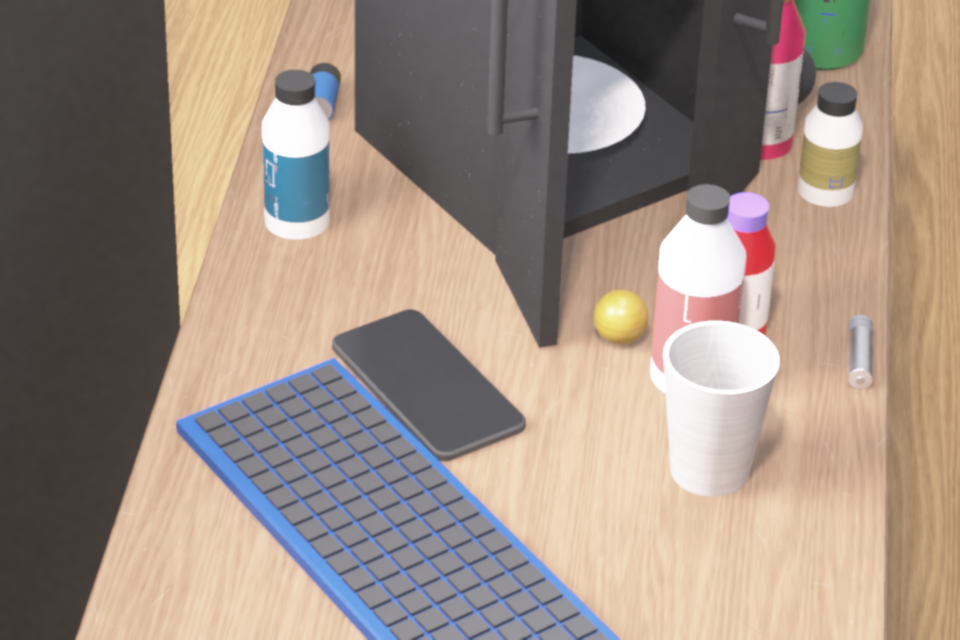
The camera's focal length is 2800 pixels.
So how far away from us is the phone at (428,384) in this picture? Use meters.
The depth is 1.99 meters.
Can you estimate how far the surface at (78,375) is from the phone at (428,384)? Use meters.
Roughly 0.64 meters in a straight line.
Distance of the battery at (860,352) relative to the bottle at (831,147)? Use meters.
roughly 0.21 meters
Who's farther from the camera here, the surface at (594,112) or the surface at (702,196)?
It would be the surface at (594,112).
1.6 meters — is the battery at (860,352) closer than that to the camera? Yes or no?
No
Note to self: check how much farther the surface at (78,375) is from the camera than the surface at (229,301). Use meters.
Something like 0.46 meters.
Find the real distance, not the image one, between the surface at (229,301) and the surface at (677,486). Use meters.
Somewhere around 0.38 meters.
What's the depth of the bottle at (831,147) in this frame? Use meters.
The depth is 2.16 meters.
